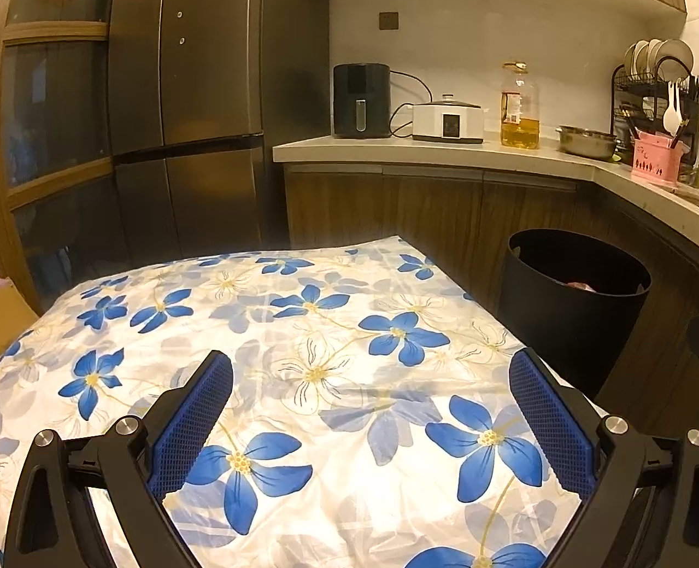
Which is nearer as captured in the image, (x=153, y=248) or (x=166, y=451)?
(x=166, y=451)

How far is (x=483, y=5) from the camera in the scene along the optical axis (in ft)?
3.247

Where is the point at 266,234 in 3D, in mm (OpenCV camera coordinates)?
(-259, -150, 1020)

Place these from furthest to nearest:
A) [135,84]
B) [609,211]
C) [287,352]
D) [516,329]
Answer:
[135,84] > [609,211] > [516,329] > [287,352]

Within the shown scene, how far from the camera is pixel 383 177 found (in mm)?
944

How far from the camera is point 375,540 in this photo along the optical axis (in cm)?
17.7

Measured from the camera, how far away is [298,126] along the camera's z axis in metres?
1.117

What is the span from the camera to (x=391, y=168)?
925 mm

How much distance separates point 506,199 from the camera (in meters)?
0.870

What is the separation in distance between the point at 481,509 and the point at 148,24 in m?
1.410

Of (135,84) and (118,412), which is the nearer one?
(118,412)

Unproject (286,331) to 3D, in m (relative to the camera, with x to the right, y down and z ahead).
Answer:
(-0.073, 0.055, 0.381)

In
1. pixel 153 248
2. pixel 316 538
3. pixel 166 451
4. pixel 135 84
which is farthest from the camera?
pixel 153 248

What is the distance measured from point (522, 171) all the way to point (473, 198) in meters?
0.166

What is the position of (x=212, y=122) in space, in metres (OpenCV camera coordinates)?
(-0.413, -0.468, 0.857)

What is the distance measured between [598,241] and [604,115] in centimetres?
116.0

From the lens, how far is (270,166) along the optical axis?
0.978 metres

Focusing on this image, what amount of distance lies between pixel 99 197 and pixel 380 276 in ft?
4.143

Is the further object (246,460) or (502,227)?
(502,227)

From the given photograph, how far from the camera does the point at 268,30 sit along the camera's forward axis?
786mm

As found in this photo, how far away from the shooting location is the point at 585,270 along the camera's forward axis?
46.5 cm

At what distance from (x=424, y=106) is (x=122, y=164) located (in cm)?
115.9

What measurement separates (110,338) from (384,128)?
3.761 feet
